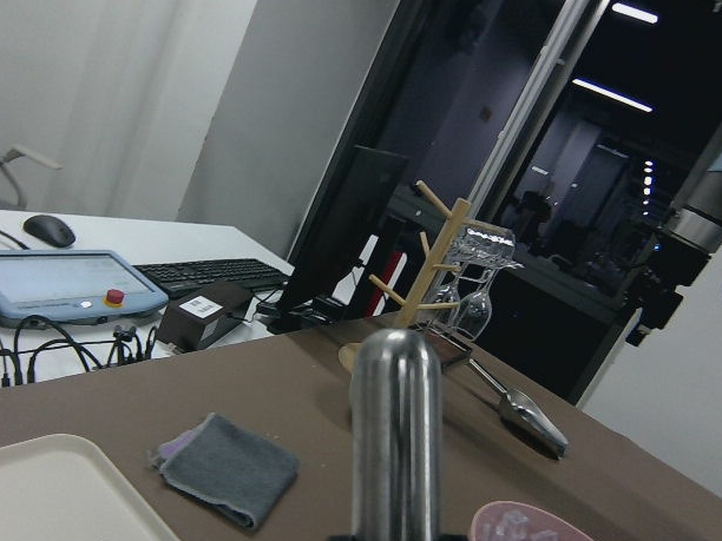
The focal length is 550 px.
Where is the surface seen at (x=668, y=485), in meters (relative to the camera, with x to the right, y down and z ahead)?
(0.600, 0.419, 1.067)

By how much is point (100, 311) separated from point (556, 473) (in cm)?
78.4

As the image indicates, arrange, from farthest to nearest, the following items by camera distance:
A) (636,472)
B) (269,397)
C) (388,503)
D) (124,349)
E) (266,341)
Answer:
1. (636,472)
2. (266,341)
3. (124,349)
4. (269,397)
5. (388,503)

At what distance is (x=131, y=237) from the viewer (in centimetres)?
122.9

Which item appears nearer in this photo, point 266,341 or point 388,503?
point 388,503

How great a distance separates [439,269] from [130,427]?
51.4cm

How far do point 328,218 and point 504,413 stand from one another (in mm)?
487

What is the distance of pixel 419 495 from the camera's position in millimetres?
127

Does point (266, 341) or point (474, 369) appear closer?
point (266, 341)

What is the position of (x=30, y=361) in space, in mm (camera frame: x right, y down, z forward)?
(-412, 113, 679)

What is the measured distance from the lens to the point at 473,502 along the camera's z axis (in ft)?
2.393

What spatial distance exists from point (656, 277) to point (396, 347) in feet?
2.254

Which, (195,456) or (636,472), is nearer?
(195,456)

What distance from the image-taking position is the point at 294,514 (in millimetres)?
569

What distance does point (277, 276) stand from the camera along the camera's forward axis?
1363mm

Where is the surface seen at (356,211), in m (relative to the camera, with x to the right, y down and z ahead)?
(-0.008, -0.111, 1.030)

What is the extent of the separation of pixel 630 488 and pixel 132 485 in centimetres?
85.9

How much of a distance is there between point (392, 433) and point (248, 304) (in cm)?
96.9

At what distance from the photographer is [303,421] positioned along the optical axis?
73.0cm

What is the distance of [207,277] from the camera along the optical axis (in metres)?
1.173

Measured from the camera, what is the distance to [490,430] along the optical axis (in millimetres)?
947

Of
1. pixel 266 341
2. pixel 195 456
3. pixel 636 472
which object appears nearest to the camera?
pixel 195 456

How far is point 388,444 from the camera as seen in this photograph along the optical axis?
0.129 m
